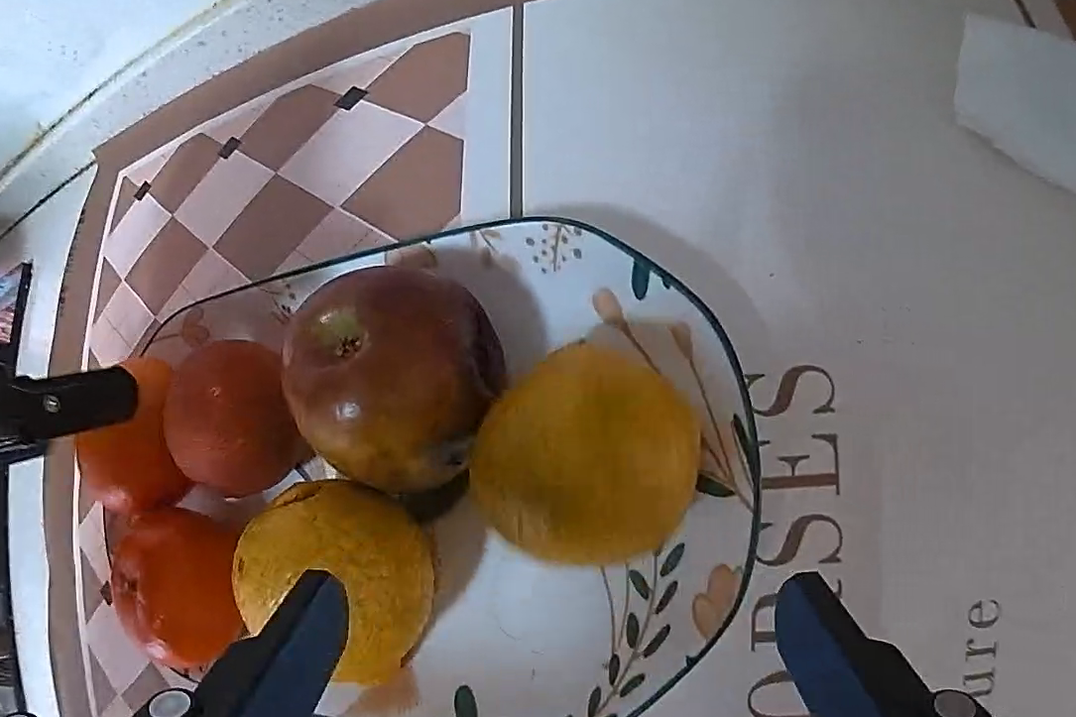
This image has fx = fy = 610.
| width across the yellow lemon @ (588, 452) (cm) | 5.1 |
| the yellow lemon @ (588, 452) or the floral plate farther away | floral plate |
